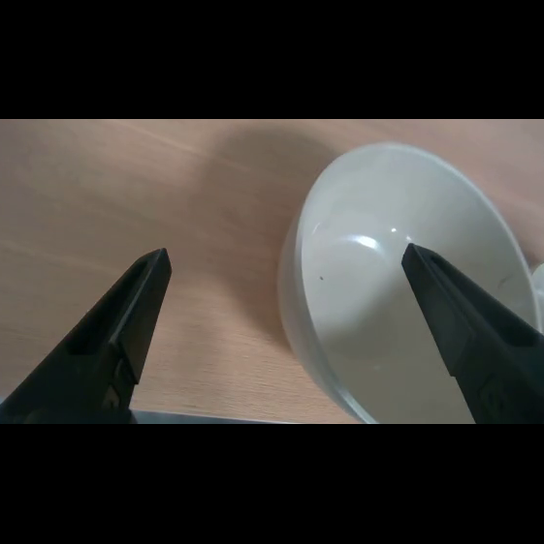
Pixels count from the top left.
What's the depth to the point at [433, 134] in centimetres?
26.0 centimetres
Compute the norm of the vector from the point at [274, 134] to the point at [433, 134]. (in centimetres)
14.6 centimetres
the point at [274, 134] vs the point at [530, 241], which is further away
The point at [530, 241]
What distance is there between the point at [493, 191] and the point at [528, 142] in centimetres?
12.7 centimetres
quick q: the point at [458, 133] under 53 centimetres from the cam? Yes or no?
Yes
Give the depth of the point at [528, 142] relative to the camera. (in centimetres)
34.7 centimetres
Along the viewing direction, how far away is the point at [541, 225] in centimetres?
30.7 centimetres
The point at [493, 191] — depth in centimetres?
28.2 centimetres
